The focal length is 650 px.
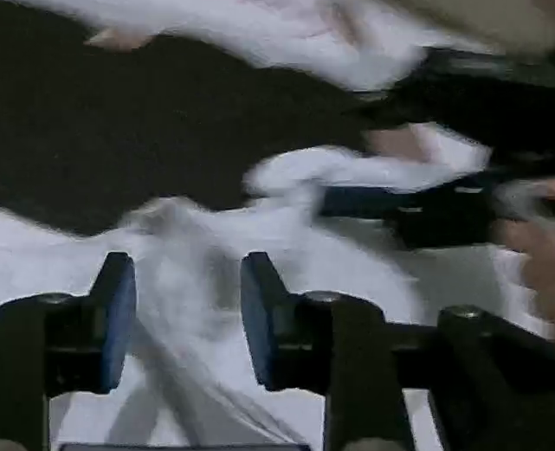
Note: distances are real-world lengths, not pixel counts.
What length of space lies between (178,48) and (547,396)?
324 millimetres

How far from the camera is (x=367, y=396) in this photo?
79 mm

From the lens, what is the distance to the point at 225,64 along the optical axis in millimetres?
371

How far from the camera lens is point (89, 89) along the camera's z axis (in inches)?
12.18

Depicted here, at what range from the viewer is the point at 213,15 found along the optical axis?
39.4cm

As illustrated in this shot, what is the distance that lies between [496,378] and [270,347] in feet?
0.124

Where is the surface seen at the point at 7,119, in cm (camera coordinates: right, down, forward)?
(-12.4, -4.7, 27.5)

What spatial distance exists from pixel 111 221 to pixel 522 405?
0.732ft

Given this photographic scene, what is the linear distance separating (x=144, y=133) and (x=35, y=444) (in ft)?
0.844

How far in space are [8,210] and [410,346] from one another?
20.3cm

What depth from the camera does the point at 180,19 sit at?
1.238ft

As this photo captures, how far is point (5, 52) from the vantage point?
11.69 inches

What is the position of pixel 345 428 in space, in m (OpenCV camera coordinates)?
(0.008, 0.024, 0.072)

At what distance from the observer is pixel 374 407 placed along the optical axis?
0.252 feet

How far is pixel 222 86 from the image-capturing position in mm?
357

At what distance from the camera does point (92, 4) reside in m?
0.347

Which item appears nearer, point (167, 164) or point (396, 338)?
point (396, 338)

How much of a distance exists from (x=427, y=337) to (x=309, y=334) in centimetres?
1.9

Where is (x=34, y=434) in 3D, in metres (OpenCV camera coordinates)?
(-0.026, 0.025, 0.067)
